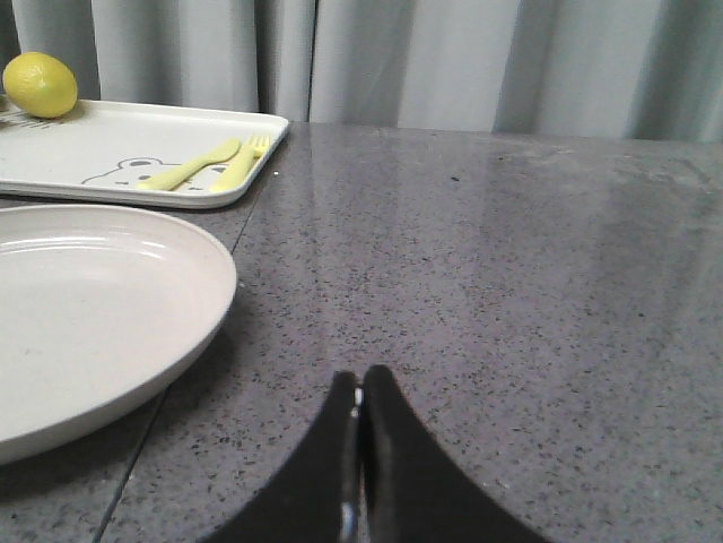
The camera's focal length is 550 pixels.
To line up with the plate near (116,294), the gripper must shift left.
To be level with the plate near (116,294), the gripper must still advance 17.1cm.
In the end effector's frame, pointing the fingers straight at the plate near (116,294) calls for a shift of 13.1cm to the left and 5.0cm down.
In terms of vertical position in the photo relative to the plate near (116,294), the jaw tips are further down.
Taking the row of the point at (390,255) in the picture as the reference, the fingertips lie below it.
